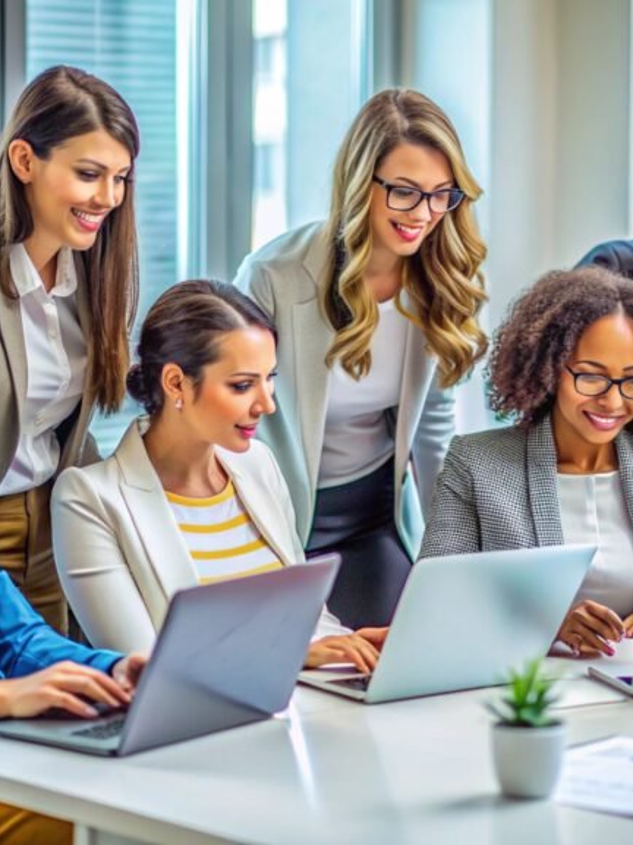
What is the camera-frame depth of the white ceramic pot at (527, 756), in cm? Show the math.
Opposite edges: (527, 726), (527, 800)
True span parallel to the image plane ≈ 7.6 cm
Apparent span = 800 − 726 = 74 px
Focal length ≈ 1650 px
Depth = focal length × true span / apparent span = 1650 × 7.6 / 74 = 169.5 cm
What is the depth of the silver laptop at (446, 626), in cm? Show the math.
Opposite edges: (299, 682), (593, 548)
True span parallel to the image plane ≈ 42.1 cm
Apparent span = √((593 − 299)² + (682 − 548)²) = 323 px
Depth = focal length × true span / apparent span = 1650 × 42.1 / 323 = 215.1 cm
